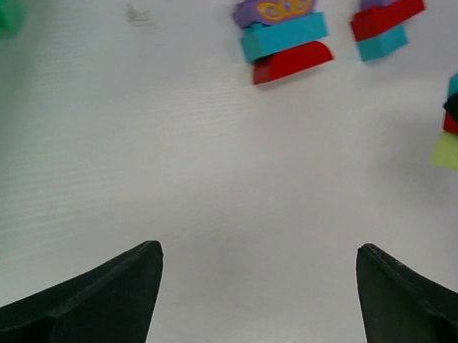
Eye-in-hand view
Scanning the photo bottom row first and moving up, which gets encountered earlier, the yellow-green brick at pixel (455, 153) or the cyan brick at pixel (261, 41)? the yellow-green brick
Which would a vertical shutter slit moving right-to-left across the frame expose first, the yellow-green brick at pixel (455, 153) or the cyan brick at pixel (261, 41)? the yellow-green brick
